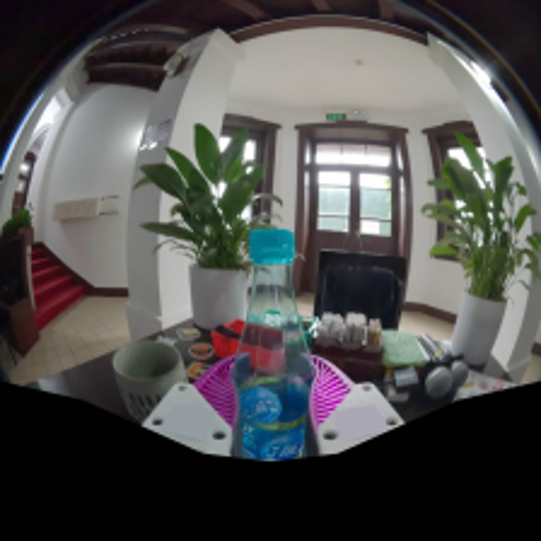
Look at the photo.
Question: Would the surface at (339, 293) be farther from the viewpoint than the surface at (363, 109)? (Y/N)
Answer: N

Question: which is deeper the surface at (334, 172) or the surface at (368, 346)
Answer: The surface at (334, 172) lies farther out.

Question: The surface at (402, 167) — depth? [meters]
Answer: Around 2.62 metres.

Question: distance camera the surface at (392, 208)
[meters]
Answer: That's 3.01 metres.

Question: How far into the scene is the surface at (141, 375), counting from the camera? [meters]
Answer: Close to 0.21 metres.

